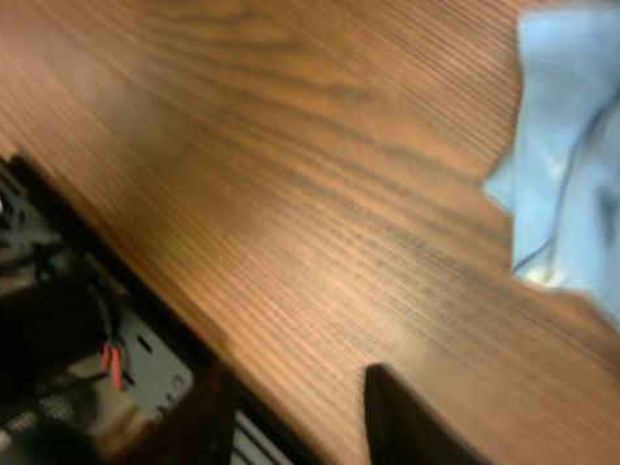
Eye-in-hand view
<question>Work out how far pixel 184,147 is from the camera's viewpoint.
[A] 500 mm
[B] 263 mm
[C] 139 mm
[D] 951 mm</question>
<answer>B</answer>
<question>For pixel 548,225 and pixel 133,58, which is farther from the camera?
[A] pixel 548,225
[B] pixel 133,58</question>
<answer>B</answer>
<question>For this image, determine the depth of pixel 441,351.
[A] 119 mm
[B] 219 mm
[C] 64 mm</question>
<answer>B</answer>
